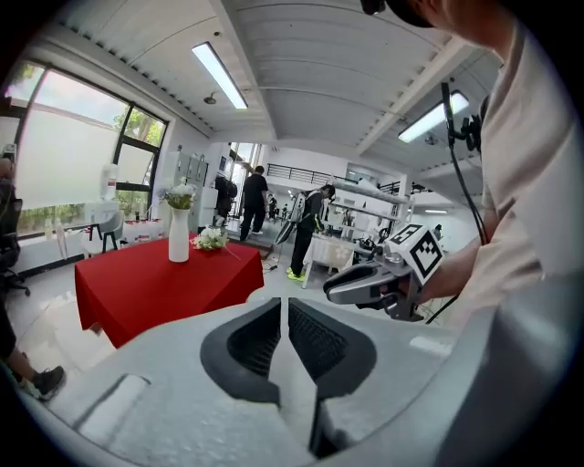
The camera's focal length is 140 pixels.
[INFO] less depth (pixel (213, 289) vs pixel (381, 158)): pixel (213, 289)
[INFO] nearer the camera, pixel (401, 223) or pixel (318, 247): pixel (318, 247)
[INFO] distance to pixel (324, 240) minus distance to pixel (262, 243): -5 ft
